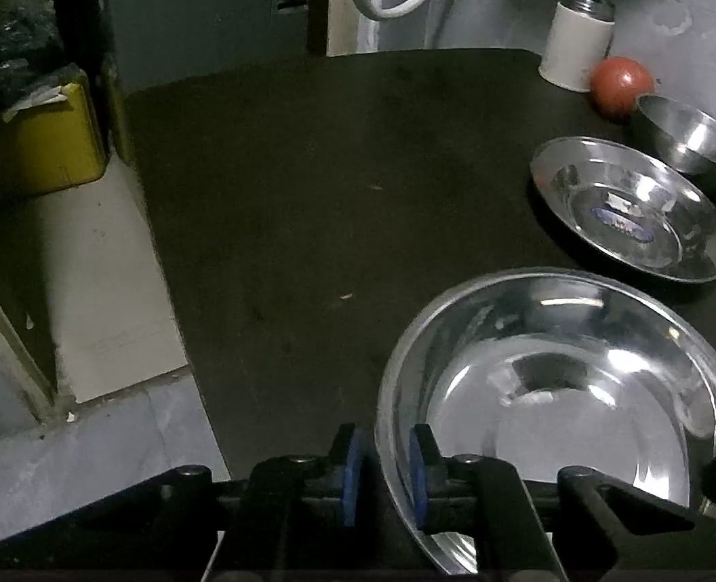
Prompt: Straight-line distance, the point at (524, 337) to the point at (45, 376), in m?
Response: 1.092 m.

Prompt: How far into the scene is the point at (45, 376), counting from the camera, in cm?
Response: 96.7 cm.

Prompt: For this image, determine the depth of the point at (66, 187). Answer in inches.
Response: 58.9 in.

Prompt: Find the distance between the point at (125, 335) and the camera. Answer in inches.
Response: 45.2 in.

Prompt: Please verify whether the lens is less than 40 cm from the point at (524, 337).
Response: Yes.

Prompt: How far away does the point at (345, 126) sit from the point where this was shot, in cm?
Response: 38.3 cm.

